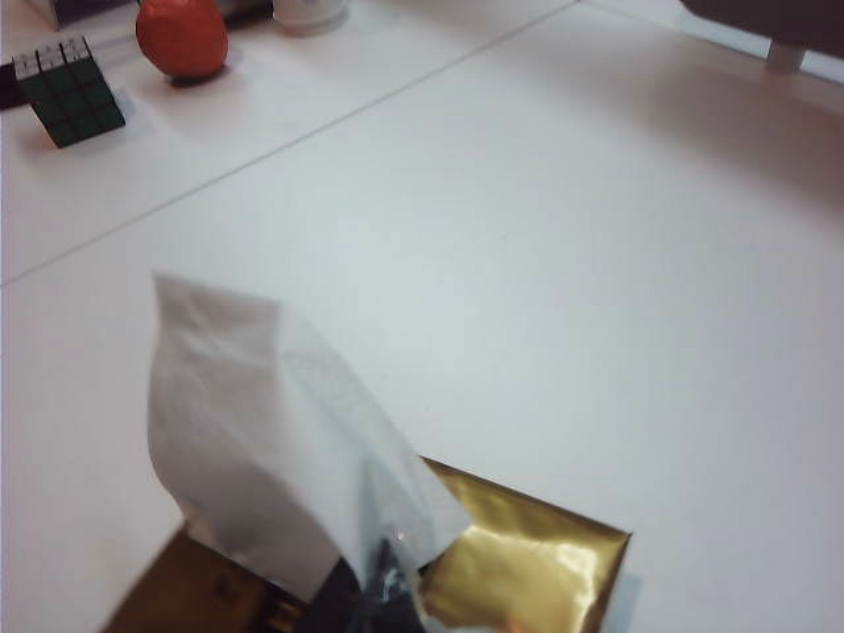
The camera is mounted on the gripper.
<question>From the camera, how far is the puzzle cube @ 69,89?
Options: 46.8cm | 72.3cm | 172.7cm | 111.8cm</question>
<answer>46.8cm</answer>
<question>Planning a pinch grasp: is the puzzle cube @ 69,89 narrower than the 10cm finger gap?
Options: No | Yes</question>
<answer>Yes</answer>
